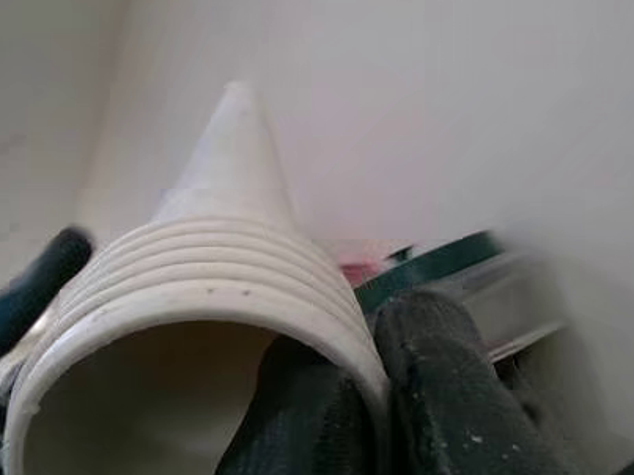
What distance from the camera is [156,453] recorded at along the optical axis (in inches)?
3.88

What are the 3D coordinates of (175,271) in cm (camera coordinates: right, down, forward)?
(-1.6, 0.4, 7.4)

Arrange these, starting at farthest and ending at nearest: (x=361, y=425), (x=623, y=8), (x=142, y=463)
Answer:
1. (x=623, y=8)
2. (x=142, y=463)
3. (x=361, y=425)

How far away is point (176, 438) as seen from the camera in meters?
0.103

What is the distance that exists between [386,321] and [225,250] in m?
0.025

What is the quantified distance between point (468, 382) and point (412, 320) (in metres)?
0.016

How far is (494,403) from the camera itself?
0.066 meters

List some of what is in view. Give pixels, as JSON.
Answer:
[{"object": "leg", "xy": [202, 343]}]

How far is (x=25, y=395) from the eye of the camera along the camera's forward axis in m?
0.072

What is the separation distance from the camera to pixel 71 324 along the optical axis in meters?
0.073

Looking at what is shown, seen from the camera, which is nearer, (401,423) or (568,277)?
(401,423)

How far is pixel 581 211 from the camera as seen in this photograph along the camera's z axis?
896 millimetres

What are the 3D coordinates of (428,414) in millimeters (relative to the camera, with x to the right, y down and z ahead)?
(11, 18, 65)

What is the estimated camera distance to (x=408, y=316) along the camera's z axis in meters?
0.083

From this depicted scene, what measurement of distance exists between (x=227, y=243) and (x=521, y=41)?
942 millimetres

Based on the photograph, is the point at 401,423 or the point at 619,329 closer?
the point at 401,423

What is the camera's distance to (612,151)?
0.856 m

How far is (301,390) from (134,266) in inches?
1.03
